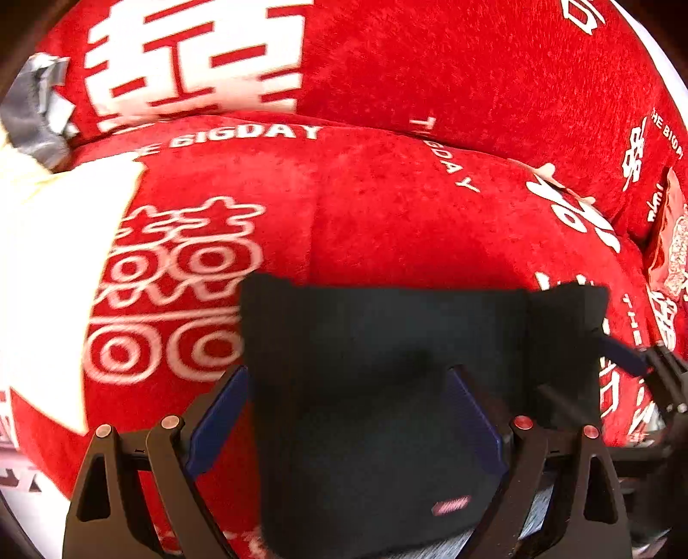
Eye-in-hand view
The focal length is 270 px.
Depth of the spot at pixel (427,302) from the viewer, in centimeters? 15.0
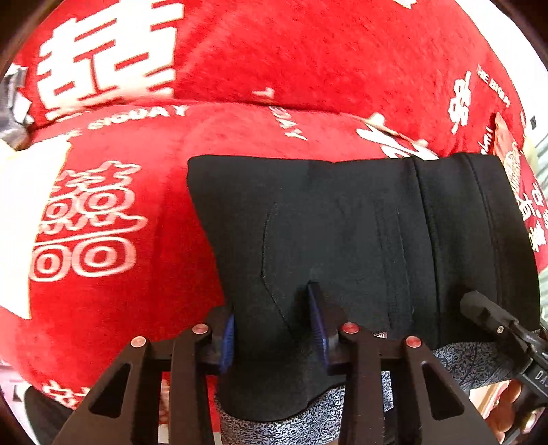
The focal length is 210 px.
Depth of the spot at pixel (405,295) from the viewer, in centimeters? 12.8
